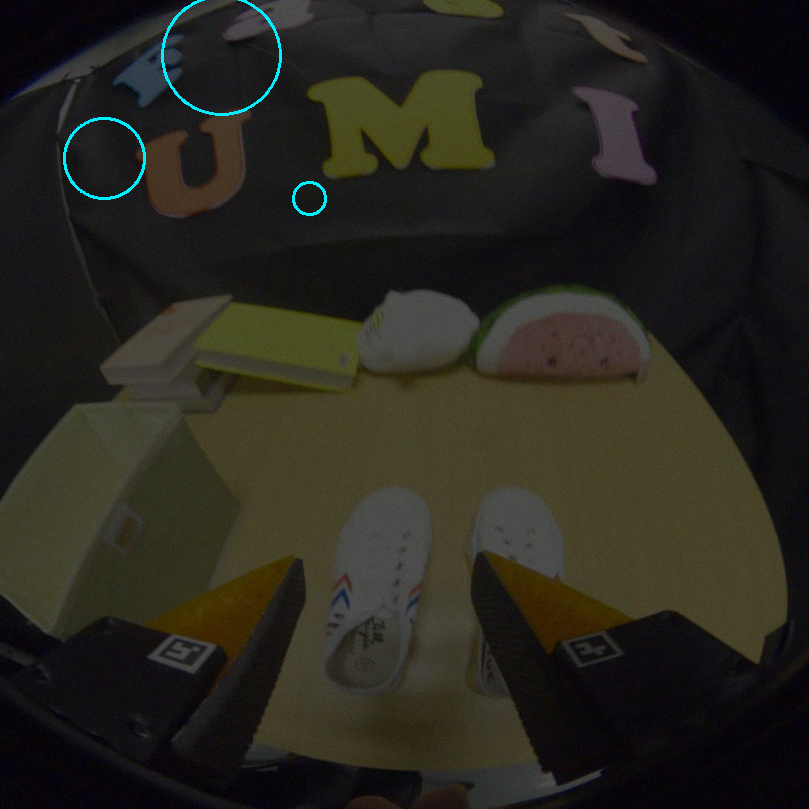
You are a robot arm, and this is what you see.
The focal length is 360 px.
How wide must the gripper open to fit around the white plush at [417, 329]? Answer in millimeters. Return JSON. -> {"value_mm": 191}
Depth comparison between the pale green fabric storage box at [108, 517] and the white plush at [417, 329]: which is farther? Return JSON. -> {"value": "white plush"}
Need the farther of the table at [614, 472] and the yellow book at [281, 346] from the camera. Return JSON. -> {"value": "yellow book"}
